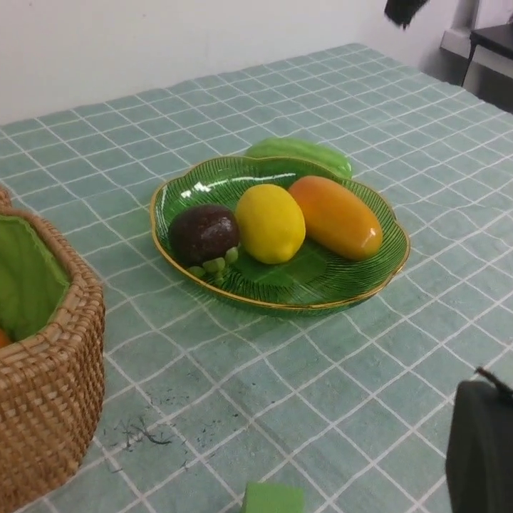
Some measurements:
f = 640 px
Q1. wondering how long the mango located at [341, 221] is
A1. 105 mm

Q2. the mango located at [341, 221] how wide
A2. 58 mm

